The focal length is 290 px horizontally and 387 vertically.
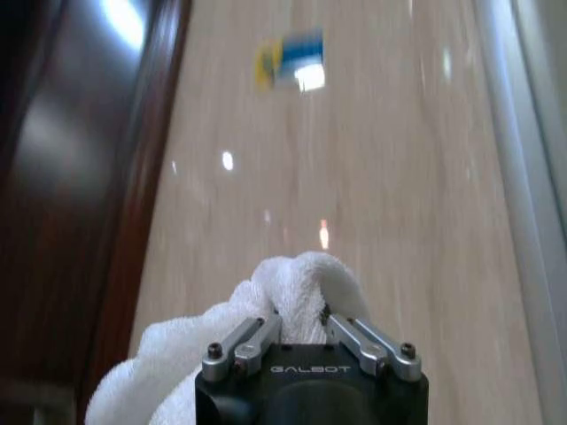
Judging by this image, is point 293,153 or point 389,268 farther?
point 293,153

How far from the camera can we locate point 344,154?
393 mm

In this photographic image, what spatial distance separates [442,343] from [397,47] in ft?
1.006

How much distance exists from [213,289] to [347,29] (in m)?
0.358

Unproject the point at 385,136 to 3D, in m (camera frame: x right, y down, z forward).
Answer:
(0.132, -0.081, 0.383)

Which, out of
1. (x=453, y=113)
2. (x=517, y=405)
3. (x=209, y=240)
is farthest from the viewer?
(x=209, y=240)

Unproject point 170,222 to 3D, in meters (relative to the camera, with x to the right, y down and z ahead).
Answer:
(-0.183, 0.006, 0.450)

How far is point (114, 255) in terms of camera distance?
16.60 inches

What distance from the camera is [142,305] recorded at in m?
0.423

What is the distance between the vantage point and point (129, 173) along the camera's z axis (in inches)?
17.65

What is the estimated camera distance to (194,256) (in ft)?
1.389

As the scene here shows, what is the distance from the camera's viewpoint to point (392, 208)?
354 mm

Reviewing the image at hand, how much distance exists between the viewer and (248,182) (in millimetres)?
427

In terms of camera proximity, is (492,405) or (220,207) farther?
(220,207)

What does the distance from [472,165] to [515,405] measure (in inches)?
7.65

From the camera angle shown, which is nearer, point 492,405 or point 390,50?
point 492,405

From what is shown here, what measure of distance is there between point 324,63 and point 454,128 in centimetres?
19.8

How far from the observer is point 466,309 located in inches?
11.94

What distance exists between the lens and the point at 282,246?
38.6 centimetres

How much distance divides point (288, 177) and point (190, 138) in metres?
0.191

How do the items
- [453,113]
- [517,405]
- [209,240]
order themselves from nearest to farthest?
[517,405] < [453,113] < [209,240]

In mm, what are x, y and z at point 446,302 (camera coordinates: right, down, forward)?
(172, 69, 309)
